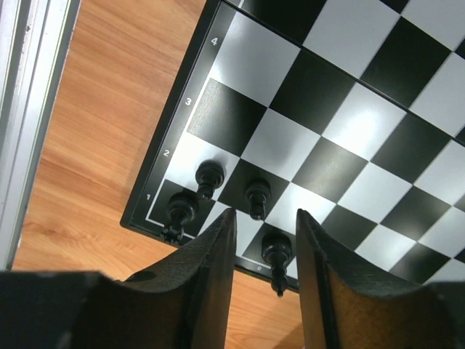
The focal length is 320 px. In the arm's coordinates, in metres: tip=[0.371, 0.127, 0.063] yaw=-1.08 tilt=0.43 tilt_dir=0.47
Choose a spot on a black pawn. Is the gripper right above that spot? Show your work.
Black pawn: at (210, 171)
Going straight down, the gripper lands at: (265, 184)
Gap right in the picture ~ -0.030 m
Gap up in the picture ~ 0.010 m
Picture right, in the arm's axes = (cos(yaw), sin(yaw)) = (cos(-1.08), sin(-1.08)) = (0.471, -0.882)
Picture up, in the arm's axes = (-sin(yaw), cos(yaw)) = (0.882, 0.471)
Move = gap right * picture right + gap up * picture up = -0.030 * (0.471, -0.882) + 0.010 * (0.882, 0.471) = (-0.005, 0.031) m
New position = tip + move = (0.371, 0.127) + (-0.005, 0.031) = (0.366, 0.158) m
Length of the move = sqrt((-0.005)**2 + 0.031**2) = 0.031 m
Lined up (within 0.02 m)? 0.031 >= 0.02, so no
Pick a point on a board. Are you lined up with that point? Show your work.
Board: at (388, 103)
Going straight down, the gripper lands at: (265, 184)
Gap right in the picture ~ 0.061 m
Gap up in the picture ~ 0.047 m
Picture right, in the arm's axes = (cos(yaw), sin(yaw)) = (cos(-1.08), sin(-1.08)) = (0.471, -0.882)
Picture up, in the arm's axes = (-sin(yaw), cos(yaw)) = (0.882, 0.471)
Move = gap right * picture right + gap up * picture up = 0.061 * (0.471, -0.882) + 0.047 * (0.882, 0.471) = (0.070, -0.032) m
New position = tip + move = (0.371, 0.127) + (0.070, -0.032) = (0.441, 0.095) m
Length of the move = sqrt(0.070**2 + (-0.032)**2) = 0.077 m
Lined up (within 0.02 m)? 0.077 >= 0.02, so no
